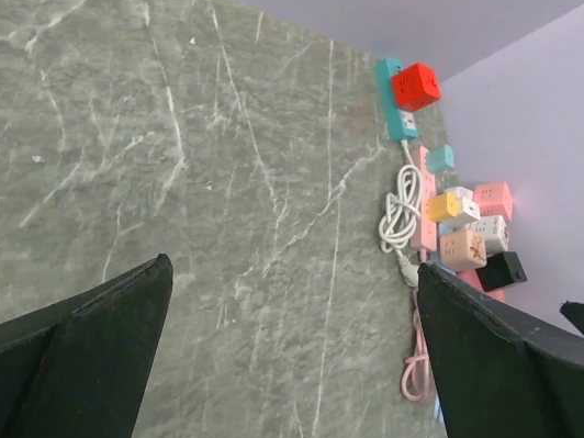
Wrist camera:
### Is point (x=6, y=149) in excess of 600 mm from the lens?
No.

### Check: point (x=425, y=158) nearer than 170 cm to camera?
Yes.

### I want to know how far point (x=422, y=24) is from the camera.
75.2 cm.

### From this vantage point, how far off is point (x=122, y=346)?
11.5 cm.

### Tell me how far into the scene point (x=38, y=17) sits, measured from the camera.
44.1 cm.

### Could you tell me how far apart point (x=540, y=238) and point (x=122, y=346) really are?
86.7 cm.

